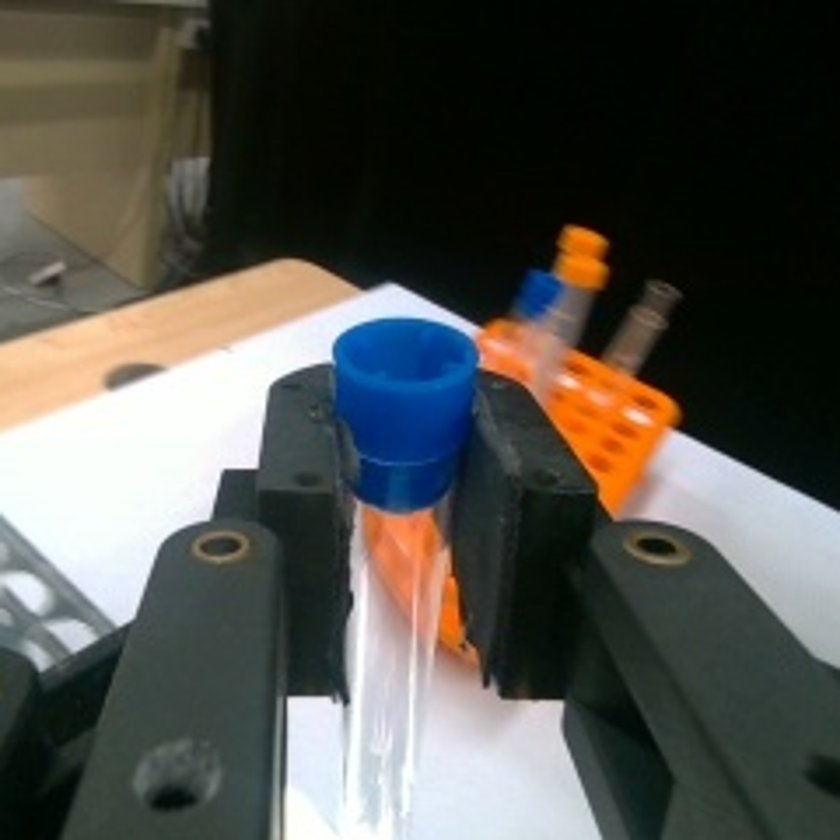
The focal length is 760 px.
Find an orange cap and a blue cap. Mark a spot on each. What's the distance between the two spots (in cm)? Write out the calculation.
Orange cap: at (579, 271), depth ≈ 37.9 cm
Blue cap: at (404, 358), depth ≈ 10.2 cm
Difference across the image ≈ 13.8 cm
Depth difference = 37.9 - 10.2 = 27.7 cm
Total distance = √(difference across the image² + depth difference²) = √(13.8² + 27.7²) = 30.9 cm
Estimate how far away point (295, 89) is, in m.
1.392
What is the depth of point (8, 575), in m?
0.223
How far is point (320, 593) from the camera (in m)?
0.081
